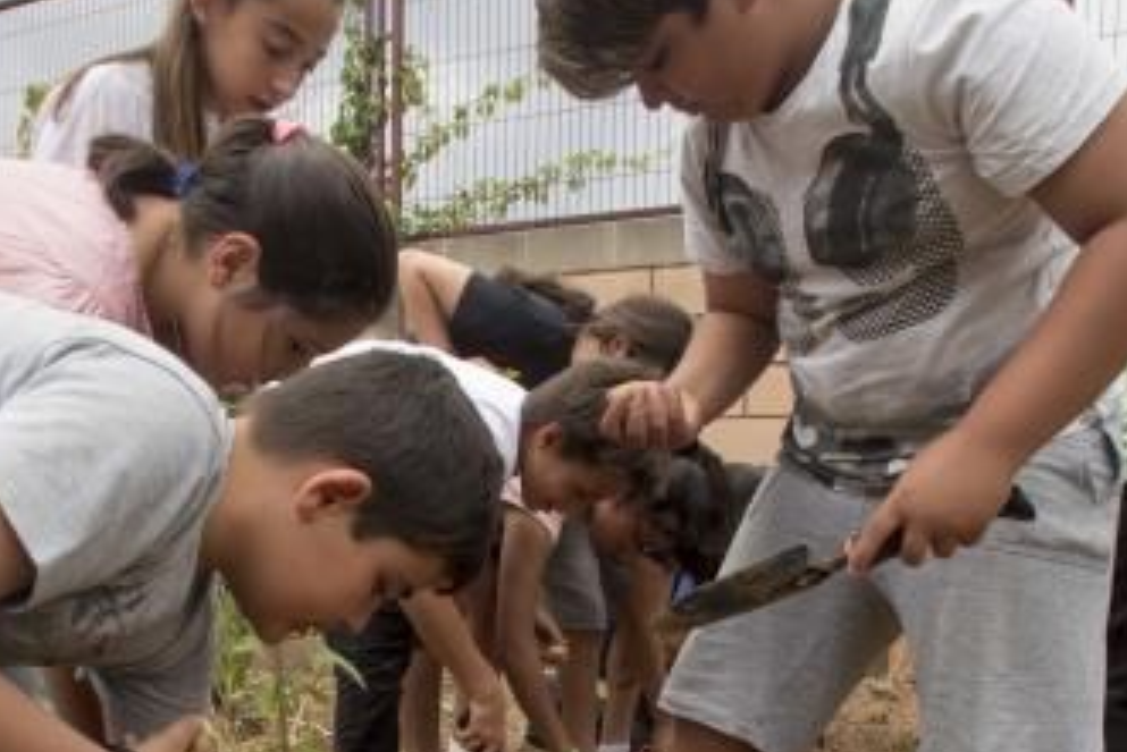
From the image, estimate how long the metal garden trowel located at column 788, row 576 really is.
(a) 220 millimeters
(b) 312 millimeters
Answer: (b) 312 millimeters
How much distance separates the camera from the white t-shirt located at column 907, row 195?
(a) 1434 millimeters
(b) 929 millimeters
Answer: (a) 1434 millimeters
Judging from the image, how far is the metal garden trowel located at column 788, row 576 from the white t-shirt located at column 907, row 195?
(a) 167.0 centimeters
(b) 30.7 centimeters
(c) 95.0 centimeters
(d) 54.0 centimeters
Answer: (b) 30.7 centimeters
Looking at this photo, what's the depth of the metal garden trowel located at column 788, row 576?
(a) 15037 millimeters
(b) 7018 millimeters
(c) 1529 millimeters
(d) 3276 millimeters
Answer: (c) 1529 millimeters
